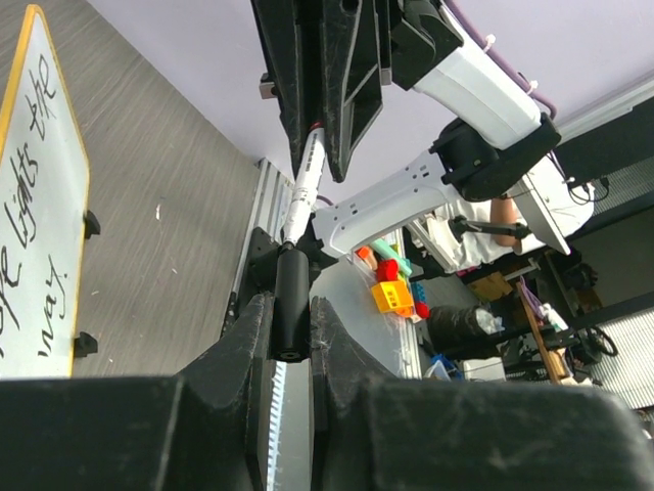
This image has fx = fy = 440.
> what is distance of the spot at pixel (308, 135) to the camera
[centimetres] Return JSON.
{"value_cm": 20.6}
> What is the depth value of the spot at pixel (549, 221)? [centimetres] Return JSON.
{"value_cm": 114.8}
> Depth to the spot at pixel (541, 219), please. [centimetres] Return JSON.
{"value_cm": 115.4}
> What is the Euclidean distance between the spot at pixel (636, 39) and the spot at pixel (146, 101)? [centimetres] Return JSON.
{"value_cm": 80.8}
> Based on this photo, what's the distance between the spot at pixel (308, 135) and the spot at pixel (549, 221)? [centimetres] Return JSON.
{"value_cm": 109.8}
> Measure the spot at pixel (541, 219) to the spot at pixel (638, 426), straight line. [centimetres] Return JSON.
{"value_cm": 123.6}
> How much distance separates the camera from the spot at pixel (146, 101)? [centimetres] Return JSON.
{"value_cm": 69.2}
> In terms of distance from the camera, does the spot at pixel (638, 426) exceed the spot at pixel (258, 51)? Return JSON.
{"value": false}
